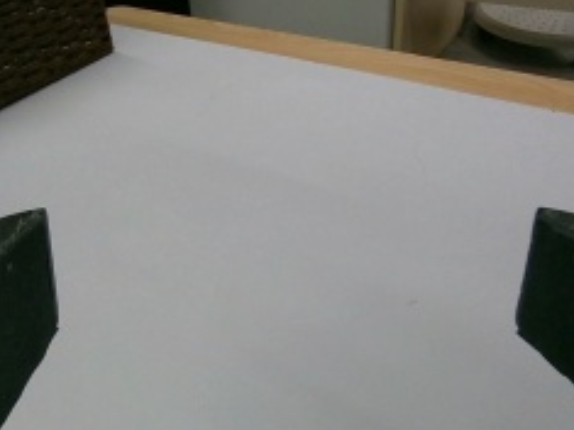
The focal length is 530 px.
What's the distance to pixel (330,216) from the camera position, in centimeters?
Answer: about 32.5 cm
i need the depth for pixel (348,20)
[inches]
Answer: about 61.3 in
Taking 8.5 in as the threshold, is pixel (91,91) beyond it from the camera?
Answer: yes
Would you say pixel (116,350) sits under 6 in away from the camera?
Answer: no
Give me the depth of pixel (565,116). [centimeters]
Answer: about 39.5 cm
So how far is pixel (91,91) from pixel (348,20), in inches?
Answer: about 48.1 in
